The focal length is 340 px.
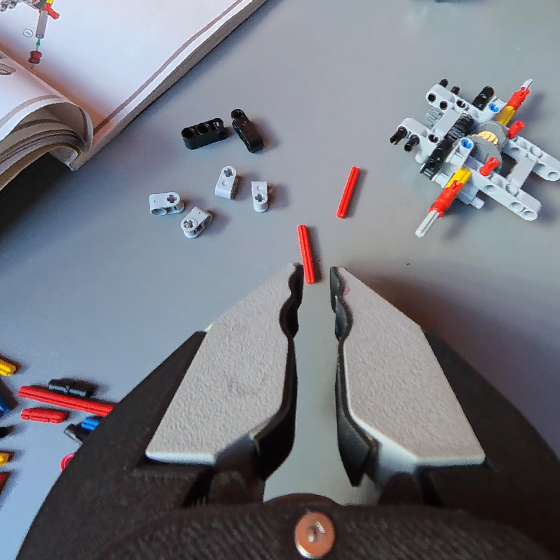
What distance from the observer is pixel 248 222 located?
18.0 cm

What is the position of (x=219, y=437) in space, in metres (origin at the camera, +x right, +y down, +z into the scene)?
(-0.012, 0.032, 0.067)

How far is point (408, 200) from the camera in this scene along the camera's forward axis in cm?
18.4

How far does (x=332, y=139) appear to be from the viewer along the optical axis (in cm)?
19.6

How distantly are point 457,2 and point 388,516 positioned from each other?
1.018 ft

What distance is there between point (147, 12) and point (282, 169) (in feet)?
0.393

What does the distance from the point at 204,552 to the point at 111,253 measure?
152 mm

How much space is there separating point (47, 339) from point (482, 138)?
0.227m

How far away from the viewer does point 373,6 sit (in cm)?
22.7

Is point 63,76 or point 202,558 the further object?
point 63,76

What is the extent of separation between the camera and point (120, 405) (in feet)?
0.253

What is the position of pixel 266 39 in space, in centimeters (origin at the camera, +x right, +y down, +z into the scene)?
(-0.5, -14.5, 21.6)

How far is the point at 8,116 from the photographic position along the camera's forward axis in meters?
0.152

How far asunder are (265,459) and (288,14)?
25.5 centimetres

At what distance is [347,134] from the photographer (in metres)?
0.197

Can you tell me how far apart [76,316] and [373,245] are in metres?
0.146

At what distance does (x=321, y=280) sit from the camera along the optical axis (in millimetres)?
170

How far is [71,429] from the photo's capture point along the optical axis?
145 millimetres

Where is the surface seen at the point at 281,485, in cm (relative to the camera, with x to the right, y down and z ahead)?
(0.2, 9.0, 14.2)
